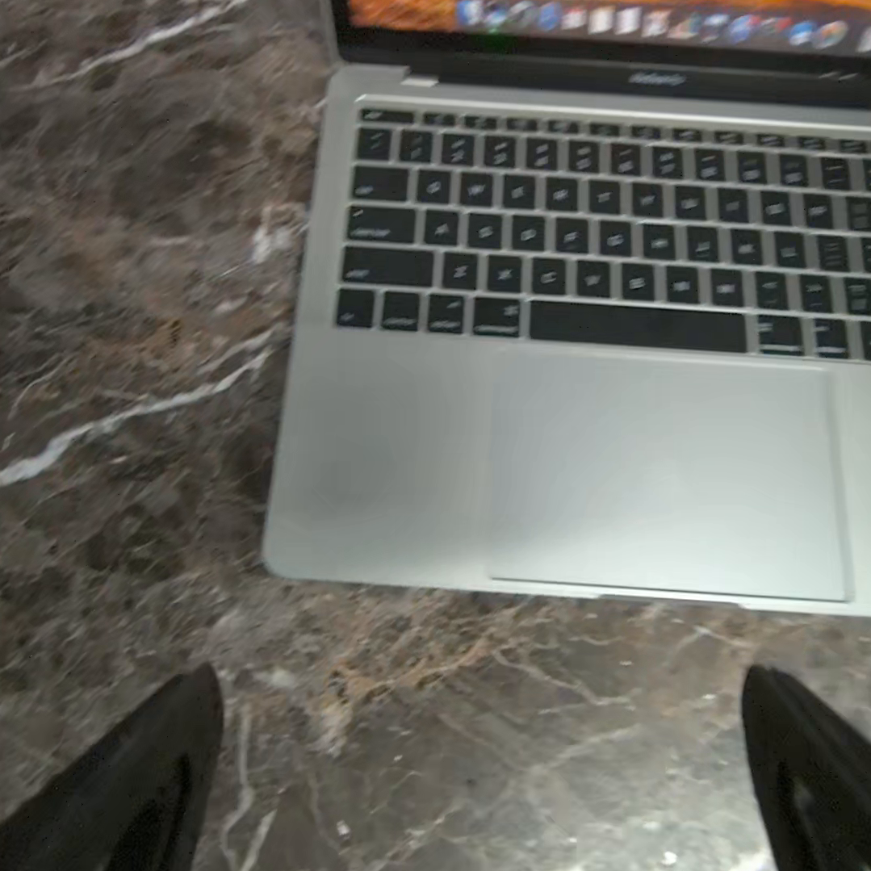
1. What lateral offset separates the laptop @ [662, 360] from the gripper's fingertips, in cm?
7.6 right
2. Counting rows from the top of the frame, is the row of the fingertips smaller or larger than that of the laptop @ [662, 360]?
larger
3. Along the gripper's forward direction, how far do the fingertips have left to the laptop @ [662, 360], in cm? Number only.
14.3
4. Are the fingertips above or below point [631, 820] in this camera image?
above
